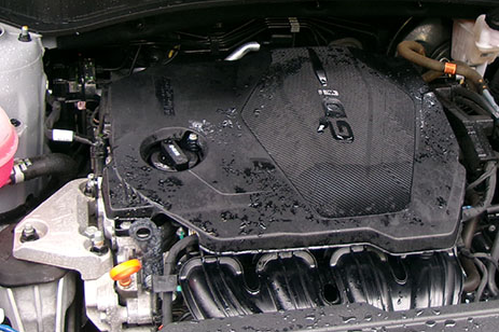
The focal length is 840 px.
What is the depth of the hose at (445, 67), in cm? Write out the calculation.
Edges: (397, 48), (482, 87)
True span ≈ 15.8 cm
Span in the image = √((482 − 397)² + (87 − 48)²) = 94 px
Depth = focal length × true span ÷ span in the image = 840 × 15.8 ÷ 94 = 141.2 cm
